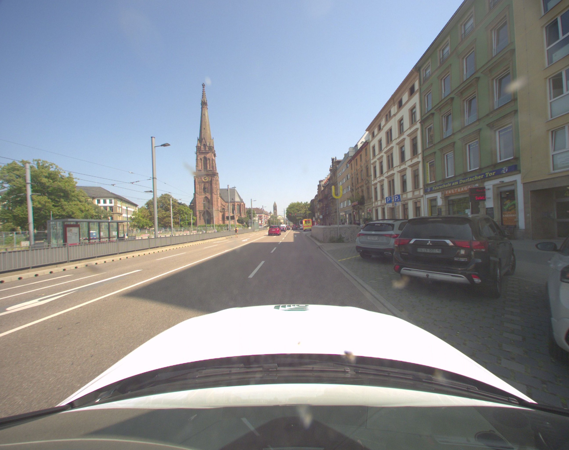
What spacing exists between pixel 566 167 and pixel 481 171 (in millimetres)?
4767

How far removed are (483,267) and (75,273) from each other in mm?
12958

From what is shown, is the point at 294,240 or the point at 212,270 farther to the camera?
the point at 294,240

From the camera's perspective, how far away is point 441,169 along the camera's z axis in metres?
19.3

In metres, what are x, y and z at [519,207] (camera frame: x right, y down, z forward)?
(13.82, -0.93, 12.71)

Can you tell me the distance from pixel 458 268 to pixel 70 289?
364 inches

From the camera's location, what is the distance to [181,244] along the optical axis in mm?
20340

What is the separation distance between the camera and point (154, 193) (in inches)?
680

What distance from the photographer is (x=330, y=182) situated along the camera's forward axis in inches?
2959

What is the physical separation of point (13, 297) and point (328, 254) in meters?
10.4

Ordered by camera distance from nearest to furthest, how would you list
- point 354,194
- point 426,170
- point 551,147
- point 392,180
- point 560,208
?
point 551,147, point 560,208, point 426,170, point 392,180, point 354,194

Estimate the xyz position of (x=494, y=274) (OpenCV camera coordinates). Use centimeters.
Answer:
(373, 90, 385)

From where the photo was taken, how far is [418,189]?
2270cm

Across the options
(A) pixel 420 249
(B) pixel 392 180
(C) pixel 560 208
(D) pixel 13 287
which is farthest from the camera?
(B) pixel 392 180

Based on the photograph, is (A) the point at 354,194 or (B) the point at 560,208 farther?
(A) the point at 354,194

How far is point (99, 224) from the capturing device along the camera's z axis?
23.6m

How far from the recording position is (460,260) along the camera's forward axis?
3.95 metres

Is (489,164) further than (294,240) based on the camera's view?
No

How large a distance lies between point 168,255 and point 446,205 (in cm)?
2232

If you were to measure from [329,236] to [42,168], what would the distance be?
7817cm

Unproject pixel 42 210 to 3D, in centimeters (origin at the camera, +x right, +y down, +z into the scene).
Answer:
(-6495, -338, 5619)

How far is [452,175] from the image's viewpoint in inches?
741

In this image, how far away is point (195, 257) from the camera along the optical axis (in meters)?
11.1
